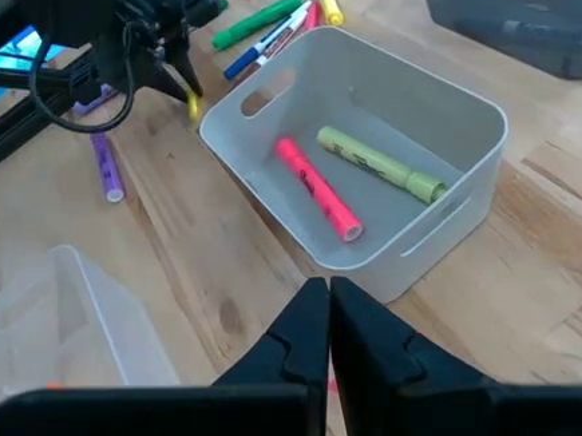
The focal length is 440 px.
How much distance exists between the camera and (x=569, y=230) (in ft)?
0.917

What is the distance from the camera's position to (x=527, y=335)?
257 mm

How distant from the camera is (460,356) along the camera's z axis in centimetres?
26.4

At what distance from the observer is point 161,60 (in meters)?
0.444

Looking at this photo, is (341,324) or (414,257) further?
(414,257)

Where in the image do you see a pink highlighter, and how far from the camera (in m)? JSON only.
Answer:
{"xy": [320, 187], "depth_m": 0.350}

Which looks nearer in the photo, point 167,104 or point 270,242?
point 270,242

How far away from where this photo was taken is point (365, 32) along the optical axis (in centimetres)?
46.0

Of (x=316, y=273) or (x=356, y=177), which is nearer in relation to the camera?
(x=316, y=273)

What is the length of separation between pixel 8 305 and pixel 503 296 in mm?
361

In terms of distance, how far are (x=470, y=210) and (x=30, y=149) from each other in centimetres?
58.5

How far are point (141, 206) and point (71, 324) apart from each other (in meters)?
0.130

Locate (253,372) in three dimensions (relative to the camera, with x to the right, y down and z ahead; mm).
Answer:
(-5, 22, 61)

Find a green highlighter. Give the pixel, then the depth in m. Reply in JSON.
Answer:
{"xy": [380, 165], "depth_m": 0.340}

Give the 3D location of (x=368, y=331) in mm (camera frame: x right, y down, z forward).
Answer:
(13, 19, 74)

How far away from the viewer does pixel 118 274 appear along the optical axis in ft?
1.342

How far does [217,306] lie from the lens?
349 millimetres

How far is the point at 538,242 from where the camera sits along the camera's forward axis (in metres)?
0.283

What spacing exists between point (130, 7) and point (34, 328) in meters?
0.313

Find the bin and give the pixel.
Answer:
(463, 179)
